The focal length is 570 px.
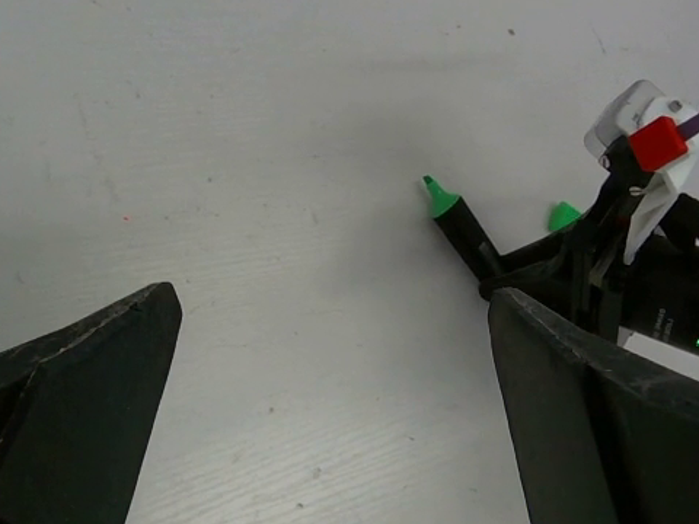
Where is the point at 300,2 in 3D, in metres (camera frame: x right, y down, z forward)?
(-0.034, -0.179, 0.385)

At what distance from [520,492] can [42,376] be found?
0.374m

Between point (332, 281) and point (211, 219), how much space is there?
0.084 metres

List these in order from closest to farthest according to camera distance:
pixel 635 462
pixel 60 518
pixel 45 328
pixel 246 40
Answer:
pixel 635 462 → pixel 60 518 → pixel 45 328 → pixel 246 40

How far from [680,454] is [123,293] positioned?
288 mm

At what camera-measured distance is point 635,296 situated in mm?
299

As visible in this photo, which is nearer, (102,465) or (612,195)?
(102,465)

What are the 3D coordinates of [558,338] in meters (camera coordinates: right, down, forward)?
(0.039, 0.014, 0.106)

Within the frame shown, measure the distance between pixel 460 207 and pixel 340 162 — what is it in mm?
90

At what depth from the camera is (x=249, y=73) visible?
1.177 feet

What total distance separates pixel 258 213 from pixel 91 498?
0.820 feet

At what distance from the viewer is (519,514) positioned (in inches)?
15.44

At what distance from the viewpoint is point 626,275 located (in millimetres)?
291

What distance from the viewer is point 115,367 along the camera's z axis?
11.6cm

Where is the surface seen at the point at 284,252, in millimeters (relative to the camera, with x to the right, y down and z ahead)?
(-39, -6, 350)

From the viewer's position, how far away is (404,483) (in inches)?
14.12

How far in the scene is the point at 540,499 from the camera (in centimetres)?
11.2

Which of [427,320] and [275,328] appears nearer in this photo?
[275,328]

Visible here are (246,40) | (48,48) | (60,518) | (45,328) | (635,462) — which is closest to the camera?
(635,462)

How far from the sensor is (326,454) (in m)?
0.340

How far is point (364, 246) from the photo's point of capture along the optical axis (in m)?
0.374

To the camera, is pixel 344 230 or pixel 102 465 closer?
pixel 102 465

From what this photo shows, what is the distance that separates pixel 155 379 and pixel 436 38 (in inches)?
14.70
